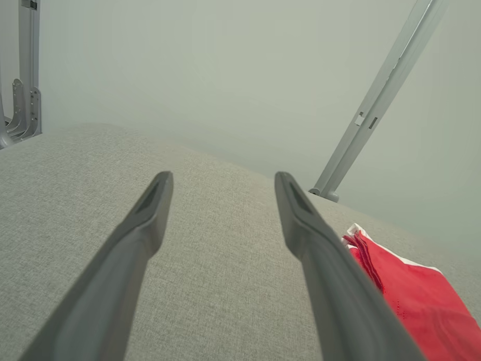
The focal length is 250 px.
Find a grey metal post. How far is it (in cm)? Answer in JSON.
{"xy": [430, 6], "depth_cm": 57.5}
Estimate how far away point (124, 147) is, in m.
0.420
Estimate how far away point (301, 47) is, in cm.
65.6
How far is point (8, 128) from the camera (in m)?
0.889
